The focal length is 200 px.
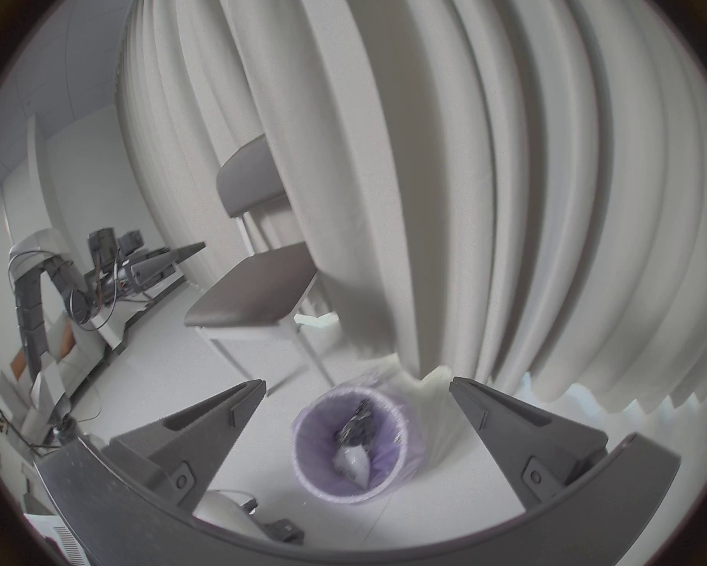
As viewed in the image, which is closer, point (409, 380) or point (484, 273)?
point (484, 273)

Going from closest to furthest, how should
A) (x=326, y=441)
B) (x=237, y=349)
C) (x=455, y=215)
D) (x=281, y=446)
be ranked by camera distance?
(x=455, y=215)
(x=326, y=441)
(x=281, y=446)
(x=237, y=349)

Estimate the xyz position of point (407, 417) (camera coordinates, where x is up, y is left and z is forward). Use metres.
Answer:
(-0.256, -0.103, 0.334)

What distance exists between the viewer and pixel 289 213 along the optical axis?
70.0cm

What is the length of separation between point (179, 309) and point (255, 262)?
1.729m

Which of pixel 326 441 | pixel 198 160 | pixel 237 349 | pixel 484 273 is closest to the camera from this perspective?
pixel 484 273

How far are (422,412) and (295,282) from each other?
0.520 meters

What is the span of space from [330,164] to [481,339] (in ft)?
1.562

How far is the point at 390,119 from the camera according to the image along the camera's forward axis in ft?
0.765

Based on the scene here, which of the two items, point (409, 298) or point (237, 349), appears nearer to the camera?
point (409, 298)

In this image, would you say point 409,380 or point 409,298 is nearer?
point 409,298

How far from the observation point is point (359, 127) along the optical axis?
30.1cm

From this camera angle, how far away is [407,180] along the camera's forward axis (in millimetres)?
287

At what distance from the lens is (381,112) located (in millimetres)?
225

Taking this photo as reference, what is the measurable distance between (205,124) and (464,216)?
0.952 meters

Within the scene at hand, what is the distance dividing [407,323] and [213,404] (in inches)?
17.95

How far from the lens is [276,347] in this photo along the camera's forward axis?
0.920 metres

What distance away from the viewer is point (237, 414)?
2.49 inches

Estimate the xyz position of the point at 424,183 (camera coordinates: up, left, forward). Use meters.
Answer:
(0.165, -0.118, 0.302)

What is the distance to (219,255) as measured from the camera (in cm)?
95.3

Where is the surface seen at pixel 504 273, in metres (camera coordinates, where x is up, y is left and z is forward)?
(0.015, -0.224, 0.255)

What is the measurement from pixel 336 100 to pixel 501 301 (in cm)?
47.0

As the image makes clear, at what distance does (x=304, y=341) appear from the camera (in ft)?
1.373
